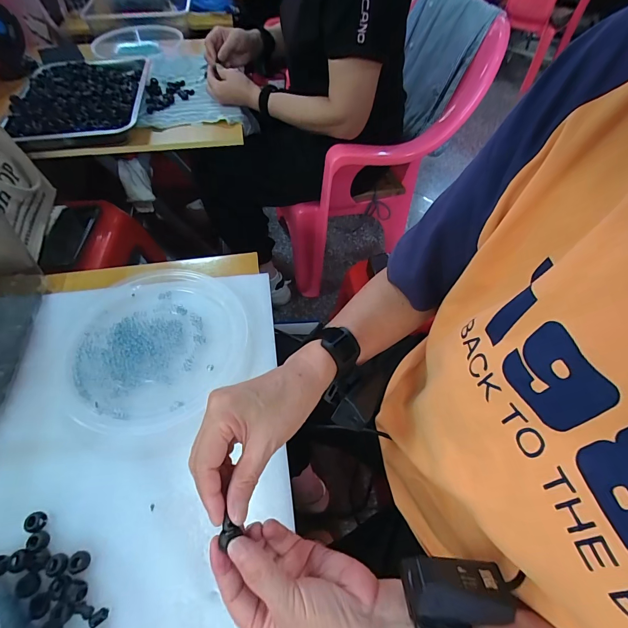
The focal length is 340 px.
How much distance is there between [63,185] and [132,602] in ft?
2.793

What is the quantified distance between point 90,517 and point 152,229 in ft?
2.884

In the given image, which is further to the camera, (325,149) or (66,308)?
(325,149)

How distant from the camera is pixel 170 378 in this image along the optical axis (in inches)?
17.57

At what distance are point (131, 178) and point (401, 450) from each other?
887mm

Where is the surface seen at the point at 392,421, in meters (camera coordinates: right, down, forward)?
(0.097, 0.134, 0.427)

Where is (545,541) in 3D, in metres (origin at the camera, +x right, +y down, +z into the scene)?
(0.149, 0.146, 0.220)

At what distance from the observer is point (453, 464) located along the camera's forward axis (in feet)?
0.963

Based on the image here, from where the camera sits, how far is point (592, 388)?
0.188 metres

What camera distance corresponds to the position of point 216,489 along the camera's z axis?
257 millimetres

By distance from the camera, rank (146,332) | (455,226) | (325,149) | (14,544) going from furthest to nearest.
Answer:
(325,149)
(146,332)
(14,544)
(455,226)

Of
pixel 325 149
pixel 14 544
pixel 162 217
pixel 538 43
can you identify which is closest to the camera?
pixel 14 544

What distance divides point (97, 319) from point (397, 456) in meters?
0.454

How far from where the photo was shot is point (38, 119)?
0.652 m

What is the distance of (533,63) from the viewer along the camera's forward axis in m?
1.917

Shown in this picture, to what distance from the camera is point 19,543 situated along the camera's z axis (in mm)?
339

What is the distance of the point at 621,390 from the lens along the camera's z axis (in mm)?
177

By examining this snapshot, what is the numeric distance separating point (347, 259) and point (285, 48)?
63.6cm

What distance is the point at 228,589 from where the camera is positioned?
0.258 meters

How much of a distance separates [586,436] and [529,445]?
3.8cm

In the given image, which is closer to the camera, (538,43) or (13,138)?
(13,138)

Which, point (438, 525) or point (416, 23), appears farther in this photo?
point (416, 23)

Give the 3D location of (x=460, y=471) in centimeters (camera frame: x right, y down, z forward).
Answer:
(12.2, 13.2, 28.5)
